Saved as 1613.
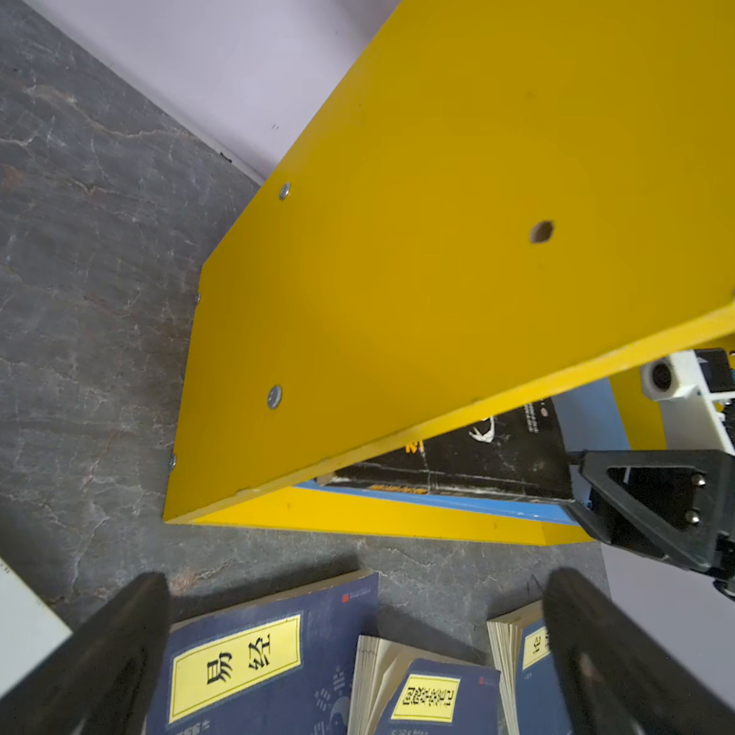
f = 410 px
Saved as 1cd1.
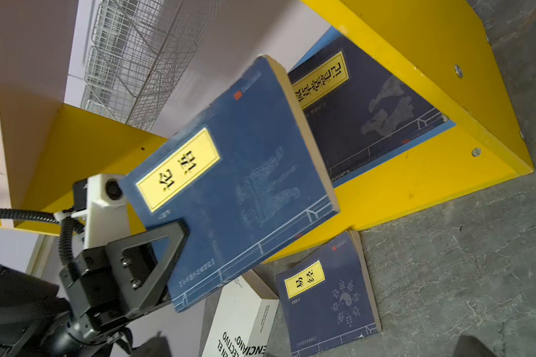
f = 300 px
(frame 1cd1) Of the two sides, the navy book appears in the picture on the right.
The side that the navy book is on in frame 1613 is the right.
